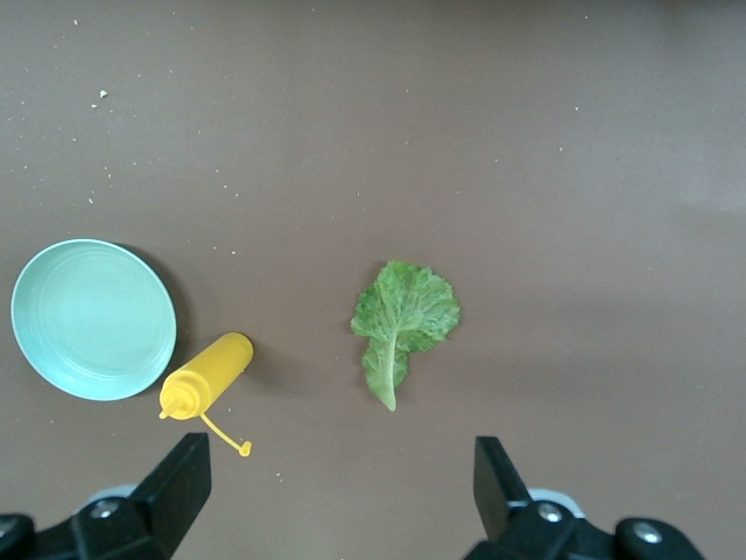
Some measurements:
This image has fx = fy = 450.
[request] After turning the image 90 degrees clockwise, is the leaf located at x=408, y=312 above or below the yellow squeeze bottle located at x=195, y=385?
A: below B: above
[reply] A: below
[request] Which image direction, left or right, takes a centred tool toward the yellow squeeze bottle located at x=195, y=385?
A: left B: right
[reply] A: left
